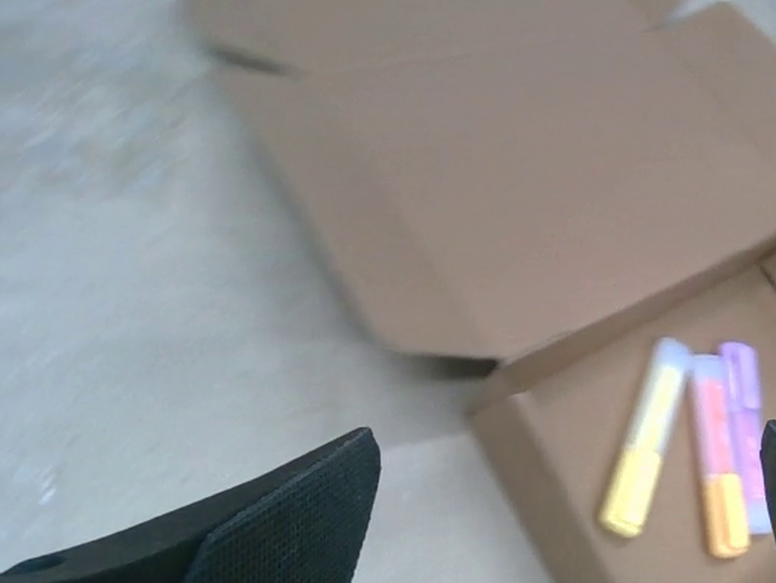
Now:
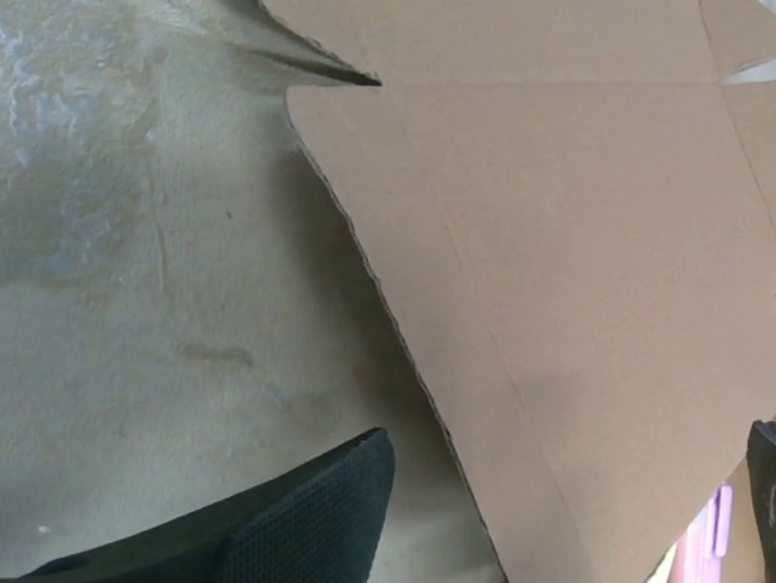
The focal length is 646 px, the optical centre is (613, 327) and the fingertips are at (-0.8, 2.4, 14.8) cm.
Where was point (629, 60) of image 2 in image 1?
[540, 31]
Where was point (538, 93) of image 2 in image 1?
[445, 65]
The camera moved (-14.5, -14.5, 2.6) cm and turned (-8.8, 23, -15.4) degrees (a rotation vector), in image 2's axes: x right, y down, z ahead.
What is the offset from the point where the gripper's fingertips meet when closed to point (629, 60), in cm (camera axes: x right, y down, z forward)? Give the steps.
In image 1: (540, 31)
Lens distortion: small
Corrected for the turn = (540, 31) rotated by (8.8, -23, 15.4) degrees = (351, -194)
Disparity in x = 351 - 629 = -278 px
Pixels from centre = 351 - 613 = -262 px
Depth = (focal length * move right - pixels from centre * move ahead) / disparity = (646 * (-14.5) - (-262) * 2.6) / (-278) = (-9367 - (-681.2)) / (-278) = -8685.8 / (-278) = 31.2 cm
Right of the camera = (x - centre x) * depth / focal length = (629 - 613) * 31.2 / 646 = 0.8 cm
Down from the camera = (y - centre y) * depth / focal length = (60 - 327) * 31.2 / 646 = -12.9 cm
From the fingertips = (right, down, depth) - fingertips = (0.8, -12.9, 31.2) - (-0.8, 2.4, 14.8) = (1.6, -15.3, 16.4) cm
Between the fingers? no
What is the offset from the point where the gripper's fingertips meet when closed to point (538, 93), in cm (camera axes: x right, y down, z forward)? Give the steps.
In image 1: (445, 65)
Lens distortion: small
Corrected for the turn = (445, 65) rotated by (8.8, -23, 15.4) degrees = (210, -217)
Disparity in x = 210 - 538 = -328 px
Pixels from centre = 210 - 613 = -403 px
Depth = (focal length * move right - pixels from centre * move ahead) / disparity = (646 * (-14.5) - (-403) * 2.6) / (-328) = (-9367 - (-1047.8)) / (-328) = -8319.2 / (-328) = 25.4 cm
Right of the camera = (x - centre x) * depth / focal length = (538 - 613) * 25.4 / 646 = -2.9 cm
Down from the camera = (y - centre y) * depth / focal length = (93 - 327) * 25.4 / 646 = -9.2 cm
From the fingertips = (right, down, depth) - fingertips = (-2.9, -9.2, 25.4) - (-0.8, 2.4, 14.8) = (-2.1, -11.6, 10.6) cm
Between the fingers? no
